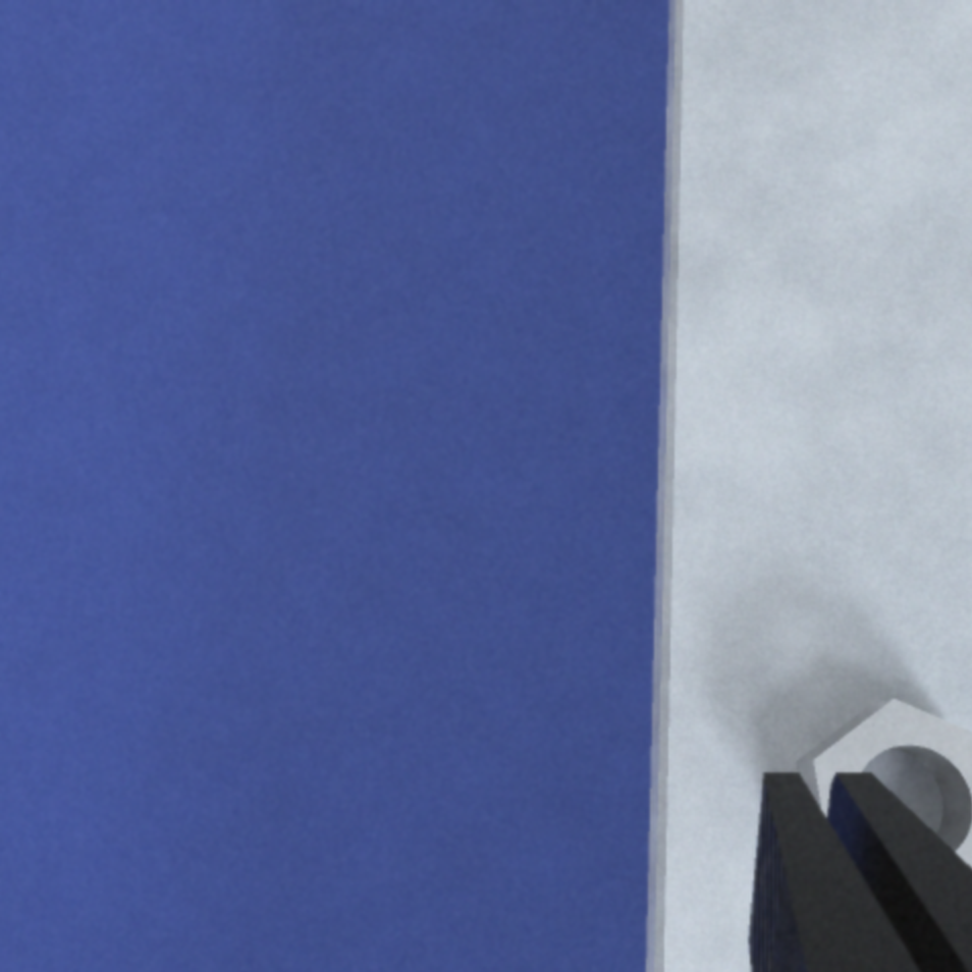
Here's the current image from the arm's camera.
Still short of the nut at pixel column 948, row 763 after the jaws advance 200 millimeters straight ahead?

no

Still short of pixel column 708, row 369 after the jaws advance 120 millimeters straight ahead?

yes

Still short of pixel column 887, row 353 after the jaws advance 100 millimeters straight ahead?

yes

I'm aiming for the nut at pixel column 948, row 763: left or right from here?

right

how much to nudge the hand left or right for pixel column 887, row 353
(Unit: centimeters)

7.7 centimeters to the right

